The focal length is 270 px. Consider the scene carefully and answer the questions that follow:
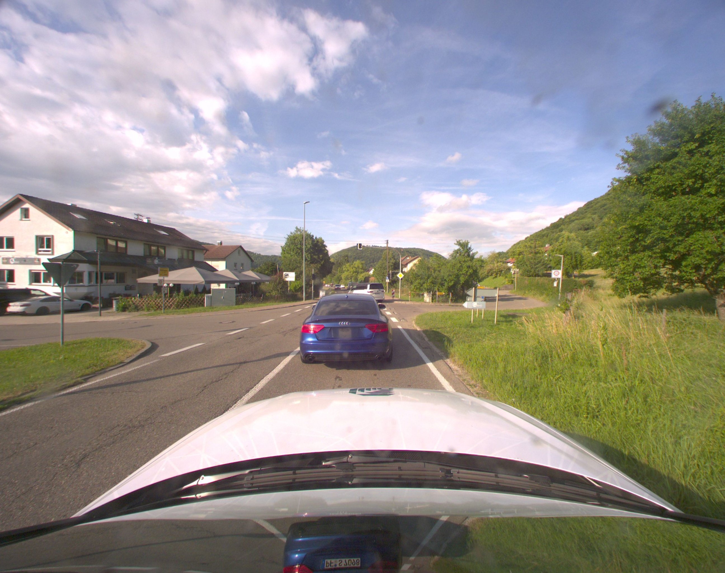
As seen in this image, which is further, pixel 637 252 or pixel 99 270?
pixel 99 270

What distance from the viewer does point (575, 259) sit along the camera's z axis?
39.4 m

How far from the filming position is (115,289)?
28133 millimetres

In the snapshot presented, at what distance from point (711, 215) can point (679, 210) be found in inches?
68.8

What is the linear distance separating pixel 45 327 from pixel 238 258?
39.0 m

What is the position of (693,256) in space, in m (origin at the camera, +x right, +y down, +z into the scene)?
(9.86, -0.83, 8.21)

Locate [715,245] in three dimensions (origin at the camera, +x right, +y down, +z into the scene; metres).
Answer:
(10.98, -1.24, 8.57)

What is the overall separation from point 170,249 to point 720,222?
44.8 meters

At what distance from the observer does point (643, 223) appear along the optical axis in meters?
8.87

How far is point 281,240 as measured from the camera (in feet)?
147

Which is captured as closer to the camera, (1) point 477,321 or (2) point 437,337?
(2) point 437,337

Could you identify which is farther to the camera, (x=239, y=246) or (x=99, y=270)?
(x=239, y=246)

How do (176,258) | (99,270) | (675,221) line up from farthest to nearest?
(176,258) > (99,270) > (675,221)

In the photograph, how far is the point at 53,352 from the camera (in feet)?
24.1

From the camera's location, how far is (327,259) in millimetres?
71790

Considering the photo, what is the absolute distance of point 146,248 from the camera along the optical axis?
3303 cm

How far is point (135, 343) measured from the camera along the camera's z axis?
812 cm

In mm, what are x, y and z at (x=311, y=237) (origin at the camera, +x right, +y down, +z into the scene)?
(-14914, -12368, 72013)

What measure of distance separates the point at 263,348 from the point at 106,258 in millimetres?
30254

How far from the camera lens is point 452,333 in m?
8.32

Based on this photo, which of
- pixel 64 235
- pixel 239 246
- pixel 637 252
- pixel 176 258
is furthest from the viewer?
pixel 239 246

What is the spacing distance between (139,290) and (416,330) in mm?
34374

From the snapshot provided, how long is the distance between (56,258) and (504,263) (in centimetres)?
8681
